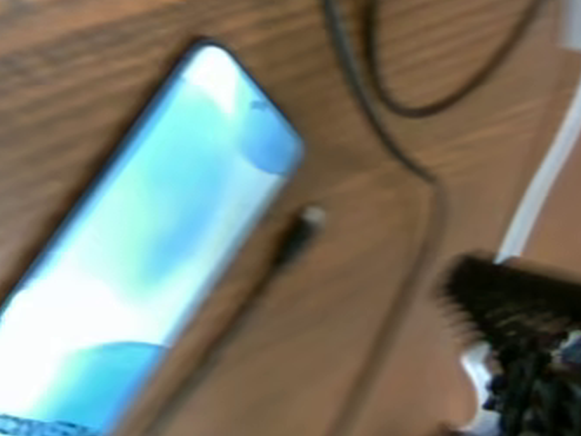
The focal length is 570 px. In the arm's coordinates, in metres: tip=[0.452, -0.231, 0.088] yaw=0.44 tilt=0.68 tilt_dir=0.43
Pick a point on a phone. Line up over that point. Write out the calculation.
Phone: at (72, 346)
Going straight down, the gripper lands at: (1, 174)
Gap right in the image ≈ 0.013 m
Gap up in the image ≈ -0.069 m
Image right, in the arm's axes = (cos(yaw), sin(yaw)) = (cos(0.44), sin(0.44)) = (0.905, 0.426)
Image up, in the arm's axes = (-sin(yaw), cos(yaw)) = (-0.426, 0.905)
Move = gap right × image right + gap up × image up = 0.013 × (0.905, 0.426) + (-0.069) × (-0.426, 0.905) = (0.041, -0.057) m
Goal = tip + move = (0.452, -0.231) + (0.041, -0.057) = (0.493, -0.288) m
Length of the move = √(0.041² + (-0.057)²) = 0.070 m
Lined up to begin with (within 0.02 m)? 0.070 ≥ 0.02, so no
